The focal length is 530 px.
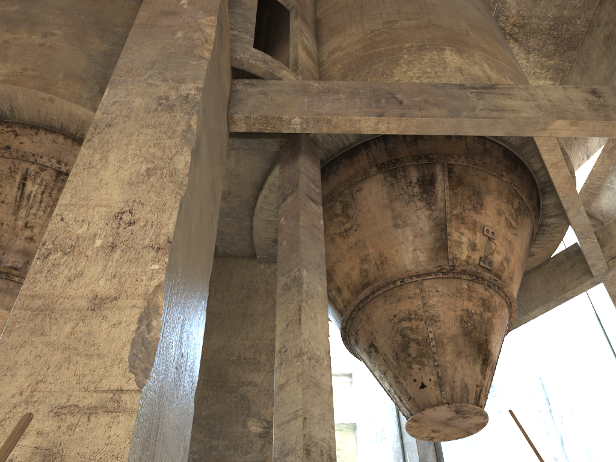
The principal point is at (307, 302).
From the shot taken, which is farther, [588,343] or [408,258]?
[588,343]

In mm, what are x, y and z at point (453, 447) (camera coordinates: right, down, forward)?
(12398, 12406, 45117)

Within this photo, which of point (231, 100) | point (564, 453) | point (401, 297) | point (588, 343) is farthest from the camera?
point (564, 453)

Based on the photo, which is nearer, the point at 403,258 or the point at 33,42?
the point at 403,258

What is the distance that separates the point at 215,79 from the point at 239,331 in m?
3.26

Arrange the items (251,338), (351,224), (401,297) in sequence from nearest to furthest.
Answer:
(401,297) < (351,224) < (251,338)

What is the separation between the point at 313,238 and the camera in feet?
15.7

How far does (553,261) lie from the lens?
7.29 metres

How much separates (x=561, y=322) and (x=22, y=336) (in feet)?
91.6

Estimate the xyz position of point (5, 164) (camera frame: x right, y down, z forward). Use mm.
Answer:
(-3124, -1426, 5463)

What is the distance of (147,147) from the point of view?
3.05 meters

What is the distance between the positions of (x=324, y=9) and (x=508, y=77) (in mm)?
2852

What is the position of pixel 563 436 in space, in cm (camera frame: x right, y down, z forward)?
(2261, 1186, 4680)

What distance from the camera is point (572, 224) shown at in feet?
19.7

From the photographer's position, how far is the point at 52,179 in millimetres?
5575

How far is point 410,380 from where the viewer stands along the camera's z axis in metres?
5.28

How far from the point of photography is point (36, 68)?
5.54m

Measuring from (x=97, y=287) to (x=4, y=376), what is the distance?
1.74 ft

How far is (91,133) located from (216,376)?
3.57 m

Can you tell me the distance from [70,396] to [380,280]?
3.93 metres

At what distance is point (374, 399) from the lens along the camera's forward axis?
45.9m

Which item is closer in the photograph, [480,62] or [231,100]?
[231,100]

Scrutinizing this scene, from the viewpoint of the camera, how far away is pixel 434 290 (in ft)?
17.5
